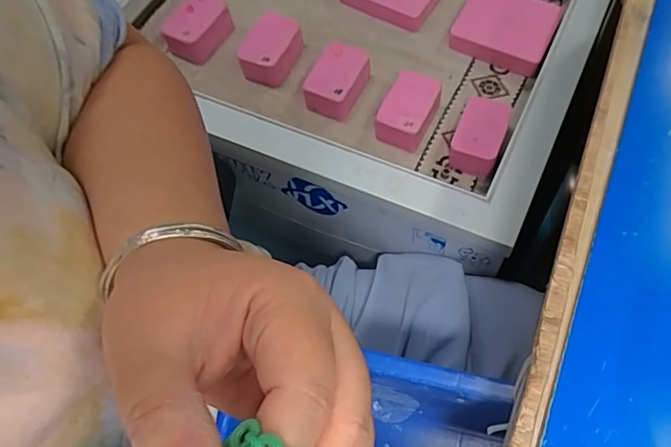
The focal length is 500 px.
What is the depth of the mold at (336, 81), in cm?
51.5
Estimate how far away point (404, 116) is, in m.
0.484
